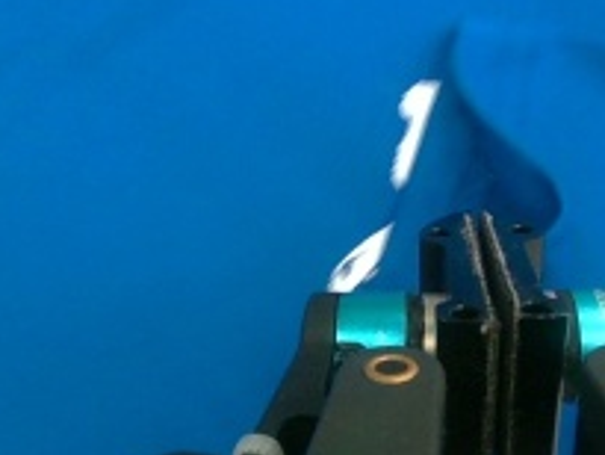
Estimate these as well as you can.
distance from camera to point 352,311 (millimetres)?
Looks like 91 mm.
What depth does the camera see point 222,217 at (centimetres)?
Close to 14.2 cm.
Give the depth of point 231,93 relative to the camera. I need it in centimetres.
Maybe 15.6 cm.
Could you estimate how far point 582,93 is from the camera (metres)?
0.143 m or so.
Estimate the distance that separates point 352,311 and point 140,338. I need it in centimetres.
Around 5.8 cm.
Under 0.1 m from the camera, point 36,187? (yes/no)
No.
